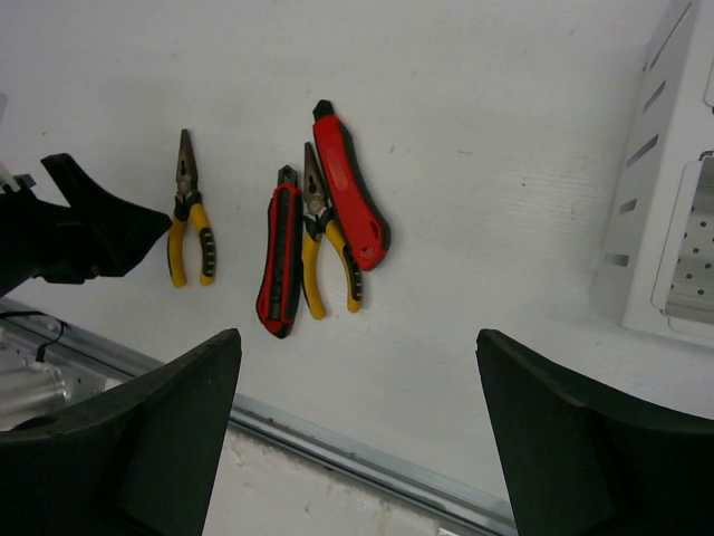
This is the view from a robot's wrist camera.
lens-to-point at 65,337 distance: 21.7 inches
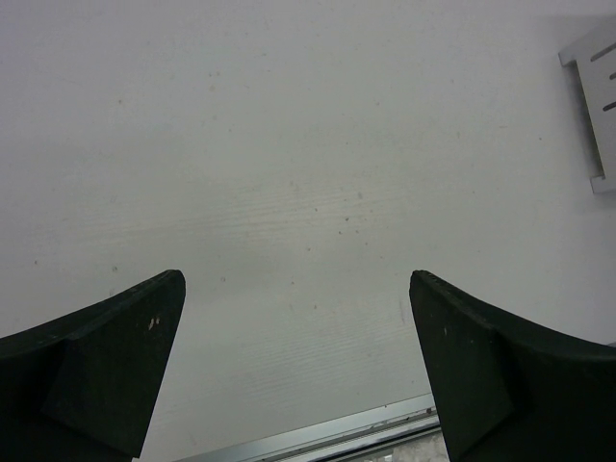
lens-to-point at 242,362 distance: 13.2 inches
